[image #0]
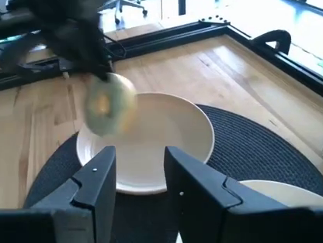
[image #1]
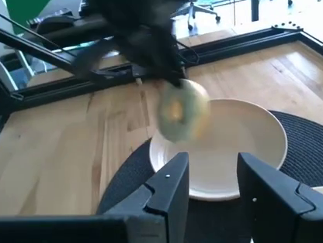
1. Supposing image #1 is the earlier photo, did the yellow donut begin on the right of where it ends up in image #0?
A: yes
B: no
A
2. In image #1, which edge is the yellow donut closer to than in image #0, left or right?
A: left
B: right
B
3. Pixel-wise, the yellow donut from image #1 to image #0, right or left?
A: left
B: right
A
